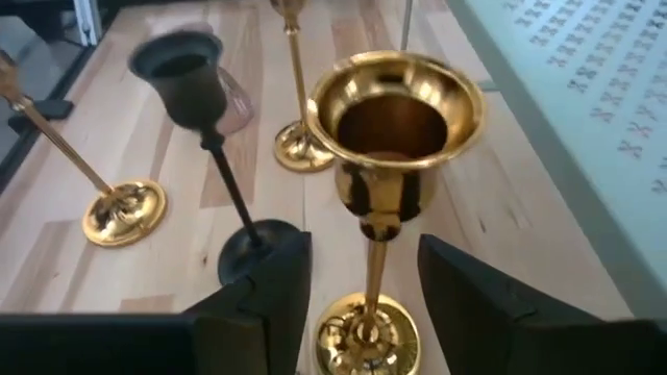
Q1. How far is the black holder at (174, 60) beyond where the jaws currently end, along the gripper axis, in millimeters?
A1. about 39mm

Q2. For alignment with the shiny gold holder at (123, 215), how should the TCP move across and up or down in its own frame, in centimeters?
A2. left: 18.3cm and down: 6.0cm

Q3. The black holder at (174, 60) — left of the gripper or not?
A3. yes

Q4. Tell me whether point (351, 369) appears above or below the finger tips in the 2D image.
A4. below

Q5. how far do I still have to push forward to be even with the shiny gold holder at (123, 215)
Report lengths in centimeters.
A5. about 15.3cm

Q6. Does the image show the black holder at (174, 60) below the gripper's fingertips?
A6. no

